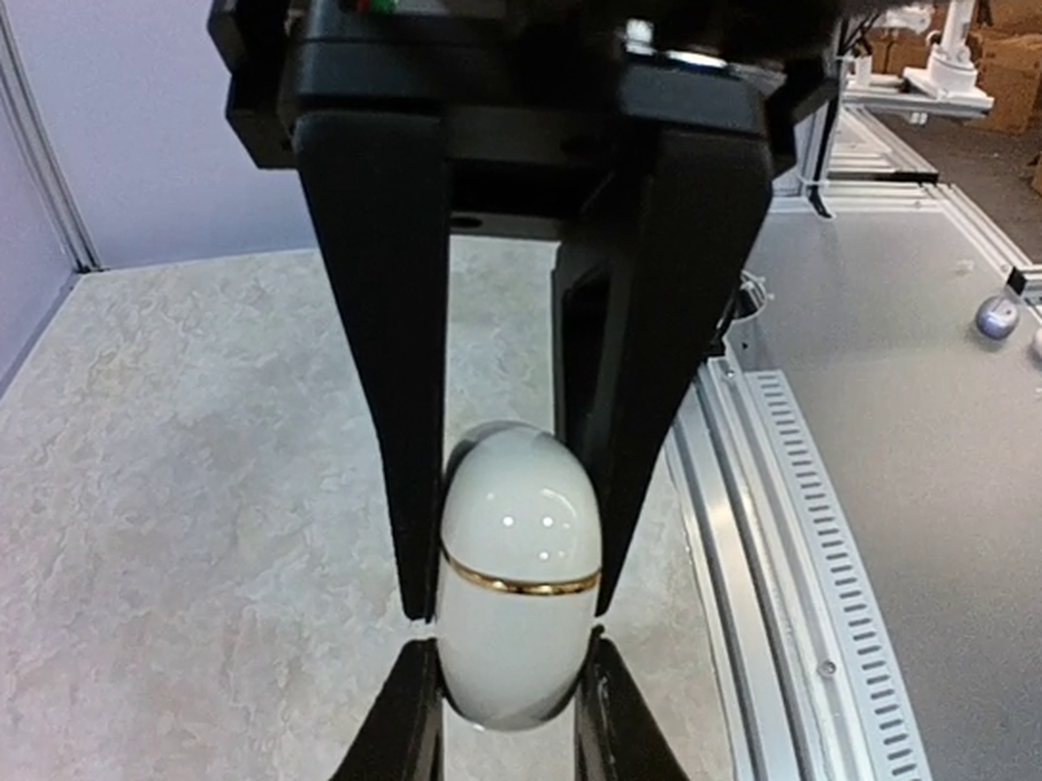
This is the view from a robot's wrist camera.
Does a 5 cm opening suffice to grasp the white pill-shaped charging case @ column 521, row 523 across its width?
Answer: yep
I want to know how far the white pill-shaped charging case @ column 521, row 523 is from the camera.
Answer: 8.3 cm
